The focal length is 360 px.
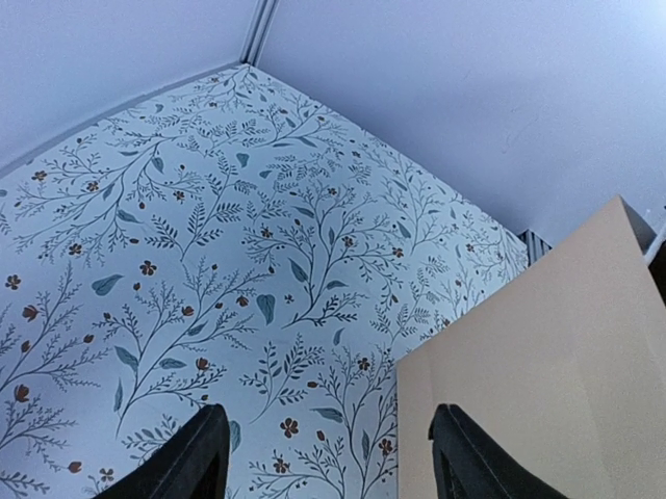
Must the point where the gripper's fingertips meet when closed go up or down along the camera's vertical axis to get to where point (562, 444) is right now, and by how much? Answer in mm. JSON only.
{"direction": "down", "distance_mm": 63}

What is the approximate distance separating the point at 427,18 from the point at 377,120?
0.773 feet

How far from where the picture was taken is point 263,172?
0.471 m

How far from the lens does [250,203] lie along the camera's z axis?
1.392 ft

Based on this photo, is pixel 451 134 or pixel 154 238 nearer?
pixel 154 238

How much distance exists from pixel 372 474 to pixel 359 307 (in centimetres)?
18.1

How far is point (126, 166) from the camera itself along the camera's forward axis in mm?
379

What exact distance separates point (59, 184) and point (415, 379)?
43.9cm

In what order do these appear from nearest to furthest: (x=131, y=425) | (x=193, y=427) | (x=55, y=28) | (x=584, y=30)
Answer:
(x=193, y=427)
(x=131, y=425)
(x=55, y=28)
(x=584, y=30)

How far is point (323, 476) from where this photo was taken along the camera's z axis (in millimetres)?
259

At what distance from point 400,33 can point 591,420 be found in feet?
2.157

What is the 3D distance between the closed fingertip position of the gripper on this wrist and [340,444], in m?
0.230

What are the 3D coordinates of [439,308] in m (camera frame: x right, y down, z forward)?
(0.142, 0.083, 0.440)

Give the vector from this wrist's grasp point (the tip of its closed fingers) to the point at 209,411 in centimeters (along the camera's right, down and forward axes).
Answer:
(-3.3, -0.6, -0.7)

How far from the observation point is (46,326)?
0.773ft

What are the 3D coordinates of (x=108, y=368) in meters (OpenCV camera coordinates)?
(-0.184, 0.103, 0.243)

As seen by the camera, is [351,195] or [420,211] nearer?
[351,195]

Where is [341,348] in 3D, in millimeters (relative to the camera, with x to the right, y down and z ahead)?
(12, 106, 349)

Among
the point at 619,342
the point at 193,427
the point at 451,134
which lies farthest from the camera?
the point at 451,134

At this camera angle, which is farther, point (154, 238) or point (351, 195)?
point (351, 195)

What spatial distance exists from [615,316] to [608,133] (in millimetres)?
583

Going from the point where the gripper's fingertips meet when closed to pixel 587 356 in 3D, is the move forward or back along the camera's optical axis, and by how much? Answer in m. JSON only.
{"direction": "forward", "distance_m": 0.066}

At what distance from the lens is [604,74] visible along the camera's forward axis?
45.8cm

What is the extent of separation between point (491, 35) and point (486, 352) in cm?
55.6

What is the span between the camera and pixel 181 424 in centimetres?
24.3

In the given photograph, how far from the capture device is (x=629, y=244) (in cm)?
15.2

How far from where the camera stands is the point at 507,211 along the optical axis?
702 mm
